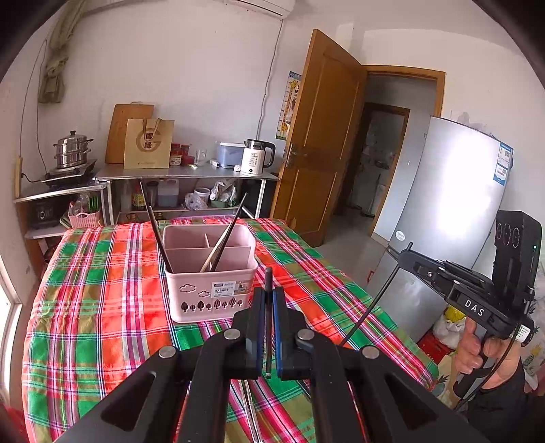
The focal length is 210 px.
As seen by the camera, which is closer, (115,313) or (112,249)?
(115,313)

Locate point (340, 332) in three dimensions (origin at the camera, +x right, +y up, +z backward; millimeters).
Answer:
(139, -186, -371)

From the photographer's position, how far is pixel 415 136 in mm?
2036

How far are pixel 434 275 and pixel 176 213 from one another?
1.613 m

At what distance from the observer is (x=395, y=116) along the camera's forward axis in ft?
7.812

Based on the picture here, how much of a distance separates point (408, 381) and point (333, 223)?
10.277ft

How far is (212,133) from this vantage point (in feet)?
4.773

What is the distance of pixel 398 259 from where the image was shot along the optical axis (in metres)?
0.183

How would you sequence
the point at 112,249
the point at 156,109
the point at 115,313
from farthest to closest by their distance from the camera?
the point at 156,109
the point at 112,249
the point at 115,313

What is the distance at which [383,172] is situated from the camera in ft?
11.866

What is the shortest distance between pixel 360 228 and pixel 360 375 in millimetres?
3440

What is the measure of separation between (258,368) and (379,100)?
11.585ft

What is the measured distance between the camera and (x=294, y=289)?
464 mm

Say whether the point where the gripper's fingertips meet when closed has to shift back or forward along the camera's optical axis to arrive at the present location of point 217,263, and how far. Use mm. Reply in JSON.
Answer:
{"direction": "forward", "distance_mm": 184}

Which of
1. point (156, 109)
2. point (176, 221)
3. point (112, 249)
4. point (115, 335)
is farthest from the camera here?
point (156, 109)

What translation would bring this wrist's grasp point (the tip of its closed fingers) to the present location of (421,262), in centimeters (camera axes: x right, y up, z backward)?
(14.7, 1.2, -3.3)

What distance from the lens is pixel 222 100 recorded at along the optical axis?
1347mm

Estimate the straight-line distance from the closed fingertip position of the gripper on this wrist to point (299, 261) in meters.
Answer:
0.453

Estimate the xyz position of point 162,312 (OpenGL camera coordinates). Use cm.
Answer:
(-19.3, -13.3, -32.3)

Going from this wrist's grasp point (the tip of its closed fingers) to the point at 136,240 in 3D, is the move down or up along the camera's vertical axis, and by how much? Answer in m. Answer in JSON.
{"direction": "up", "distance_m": 0.029}

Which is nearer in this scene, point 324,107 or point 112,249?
point 112,249

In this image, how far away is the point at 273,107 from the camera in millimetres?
1575

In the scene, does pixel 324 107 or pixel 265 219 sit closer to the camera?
pixel 265 219

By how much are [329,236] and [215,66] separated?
7.415 ft

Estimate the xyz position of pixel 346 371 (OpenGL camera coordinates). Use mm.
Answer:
(29, -49, -63)

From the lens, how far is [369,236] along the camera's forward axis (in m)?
2.953

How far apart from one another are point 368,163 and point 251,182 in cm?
283.9
